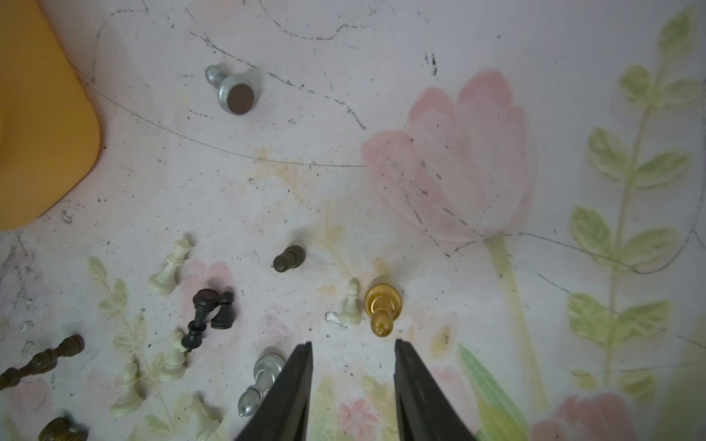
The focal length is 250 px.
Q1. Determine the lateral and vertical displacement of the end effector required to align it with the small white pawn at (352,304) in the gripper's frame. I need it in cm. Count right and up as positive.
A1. [0.1, -3.9]

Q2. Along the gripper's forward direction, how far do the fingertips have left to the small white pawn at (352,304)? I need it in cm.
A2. 6.4

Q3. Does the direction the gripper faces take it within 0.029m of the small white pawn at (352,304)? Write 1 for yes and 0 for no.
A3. 0

